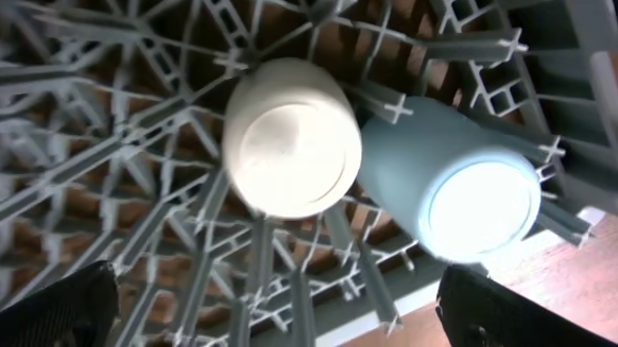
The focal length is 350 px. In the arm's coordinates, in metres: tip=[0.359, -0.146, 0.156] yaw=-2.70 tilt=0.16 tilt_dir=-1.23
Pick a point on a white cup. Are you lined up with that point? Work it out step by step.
White cup: pixel (291, 139)
Where the gripper would land: (277, 198)
Error right in the picture ≈ 0.006 m
Error up in the picture ≈ 0.027 m
Picture right, in the arm's axes = (cos(yaw), sin(yaw)) = (cos(-2.70), sin(-2.70)) = (-0.904, -0.427)
Picture up, in the arm's axes = (-sin(yaw), cos(yaw)) = (0.427, -0.904)
Move = error right × picture right + error up × picture up = 0.006 × (-0.904, -0.427) + 0.027 × (0.427, -0.904) = (0.006, -0.027) m
Target = tip + move = (0.359, -0.146) + (0.006, -0.027) = (0.365, -0.173) m
Distance to move = √(0.006² + (-0.027)²) = 0.028 m
Lined up (within 0.02 m)? 0.028 ≥ 0.02, so no
